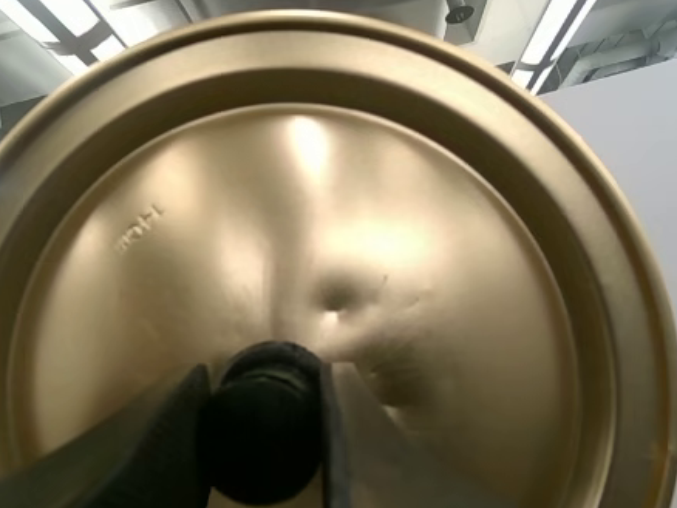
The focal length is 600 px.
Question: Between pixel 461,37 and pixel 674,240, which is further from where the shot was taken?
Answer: Pixel 461,37

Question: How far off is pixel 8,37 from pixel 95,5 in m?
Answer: 0.55 m

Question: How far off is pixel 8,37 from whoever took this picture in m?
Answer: 2.17 m

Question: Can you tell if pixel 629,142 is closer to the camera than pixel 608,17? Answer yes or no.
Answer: Yes

